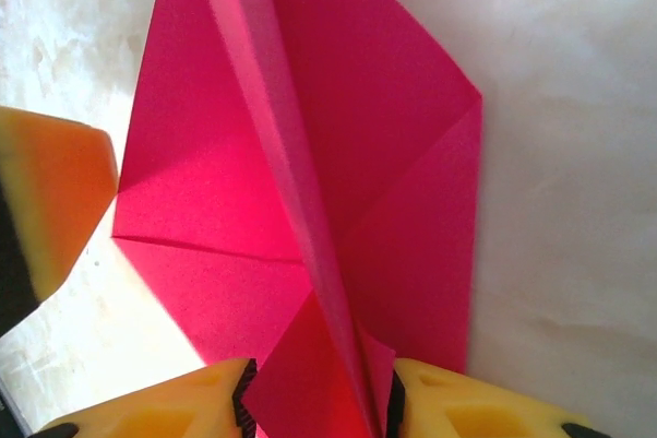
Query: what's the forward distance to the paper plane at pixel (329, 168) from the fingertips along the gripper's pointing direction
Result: 2.4 centimeters
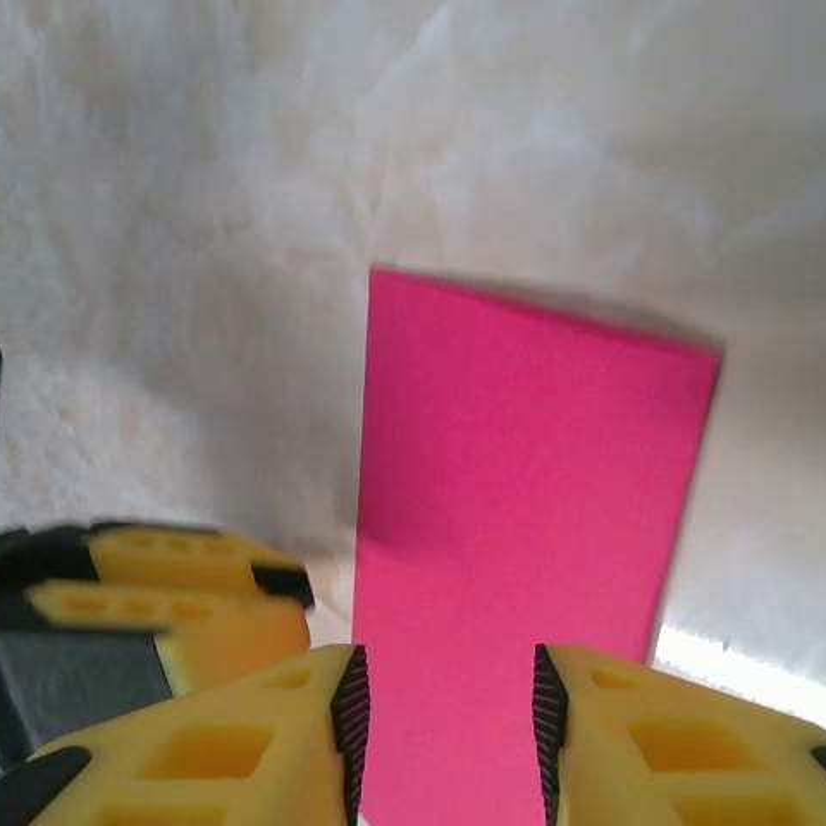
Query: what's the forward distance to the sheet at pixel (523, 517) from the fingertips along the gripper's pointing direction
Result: 6.5 centimeters
